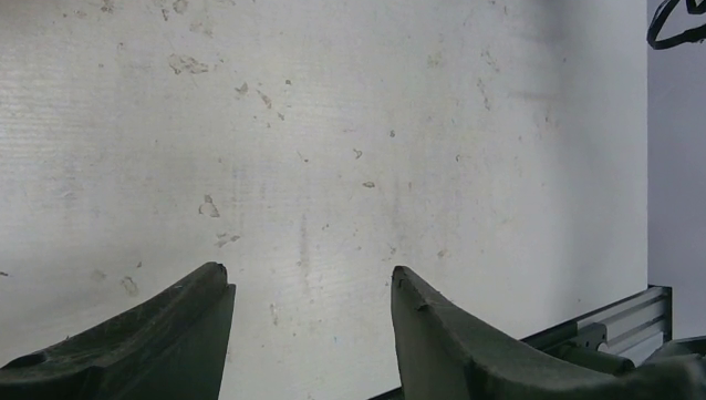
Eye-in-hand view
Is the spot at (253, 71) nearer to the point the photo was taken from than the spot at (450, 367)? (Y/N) N
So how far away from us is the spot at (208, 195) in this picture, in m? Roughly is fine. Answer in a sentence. It's about 0.27 meters away.
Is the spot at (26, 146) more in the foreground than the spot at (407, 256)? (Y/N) Y
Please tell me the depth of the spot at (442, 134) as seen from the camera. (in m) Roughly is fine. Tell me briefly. About 0.40 meters.
